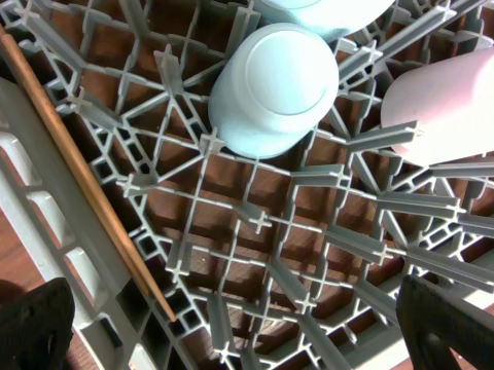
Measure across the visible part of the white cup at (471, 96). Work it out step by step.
Physical size ~ 6.3 cm
Edges: (461, 56), (485, 152)
Size in pixels = sqrt((485 - 461)**2 + (152 - 56)**2) = 99 px
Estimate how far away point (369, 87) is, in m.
0.268
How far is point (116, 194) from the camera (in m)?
0.265
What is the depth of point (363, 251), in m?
0.208
